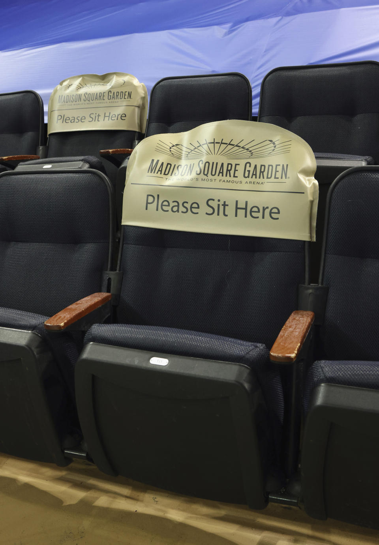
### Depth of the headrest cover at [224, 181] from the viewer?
1.77m.

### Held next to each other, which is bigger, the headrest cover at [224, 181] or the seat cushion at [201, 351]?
The headrest cover.

